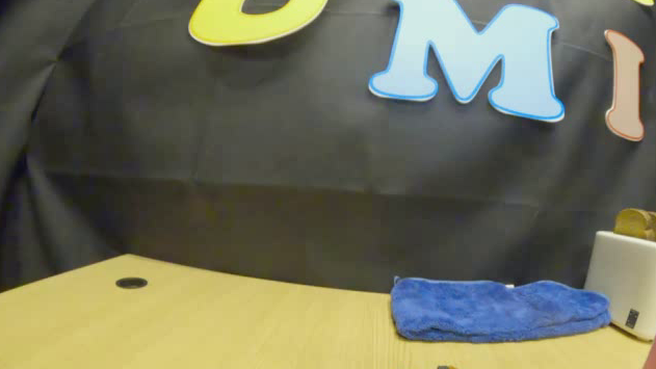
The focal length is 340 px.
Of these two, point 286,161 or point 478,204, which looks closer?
point 478,204

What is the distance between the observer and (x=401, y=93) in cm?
58.2

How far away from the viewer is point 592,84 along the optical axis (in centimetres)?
51.8

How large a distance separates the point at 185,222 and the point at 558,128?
0.766m

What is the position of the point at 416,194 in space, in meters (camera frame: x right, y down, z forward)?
(0.152, 0.019, 0.558)

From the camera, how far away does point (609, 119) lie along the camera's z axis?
50.3cm

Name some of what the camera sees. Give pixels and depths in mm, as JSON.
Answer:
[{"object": "blue cloth", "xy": [496, 310], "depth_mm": 391}]

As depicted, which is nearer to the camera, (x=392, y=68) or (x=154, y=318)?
(x=154, y=318)

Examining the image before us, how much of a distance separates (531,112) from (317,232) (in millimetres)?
476

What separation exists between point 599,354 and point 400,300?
0.967 ft

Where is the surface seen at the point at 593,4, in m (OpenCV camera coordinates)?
(0.604, -0.583, 0.534)

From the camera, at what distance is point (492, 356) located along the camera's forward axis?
0.975 ft

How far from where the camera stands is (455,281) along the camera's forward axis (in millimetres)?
530

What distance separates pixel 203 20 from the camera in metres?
0.654

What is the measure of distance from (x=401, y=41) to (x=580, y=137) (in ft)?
1.374

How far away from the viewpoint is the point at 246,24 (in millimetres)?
640

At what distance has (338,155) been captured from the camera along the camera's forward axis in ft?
1.932

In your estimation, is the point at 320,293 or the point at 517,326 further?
the point at 320,293
